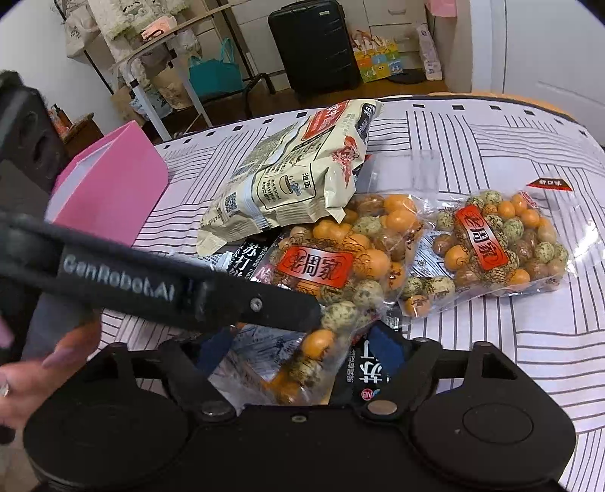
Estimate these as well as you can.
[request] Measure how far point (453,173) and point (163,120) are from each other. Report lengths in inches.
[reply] about 72.1 inches
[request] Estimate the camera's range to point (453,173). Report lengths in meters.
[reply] about 0.225 meters
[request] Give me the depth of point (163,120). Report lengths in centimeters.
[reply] about 150.0 centimeters
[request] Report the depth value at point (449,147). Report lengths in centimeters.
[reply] about 24.5 centimeters
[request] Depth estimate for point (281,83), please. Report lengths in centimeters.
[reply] about 144.6 centimeters
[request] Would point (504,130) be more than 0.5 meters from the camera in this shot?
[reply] no
